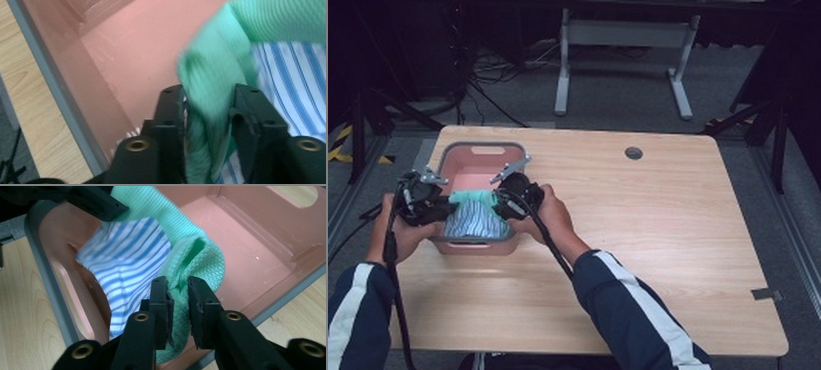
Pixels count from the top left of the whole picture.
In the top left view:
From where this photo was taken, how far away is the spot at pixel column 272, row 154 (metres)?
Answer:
I'd estimate 0.072 m.
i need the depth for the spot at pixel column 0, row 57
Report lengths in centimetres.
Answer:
Approximately 27.0 cm.
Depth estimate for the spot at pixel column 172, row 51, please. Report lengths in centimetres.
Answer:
I'd say 22.3 cm.
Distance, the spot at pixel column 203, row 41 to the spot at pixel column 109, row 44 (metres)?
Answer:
Just about 0.142 m.
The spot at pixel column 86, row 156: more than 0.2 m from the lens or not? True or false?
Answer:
false
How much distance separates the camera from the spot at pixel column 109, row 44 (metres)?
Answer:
0.241 m or so.
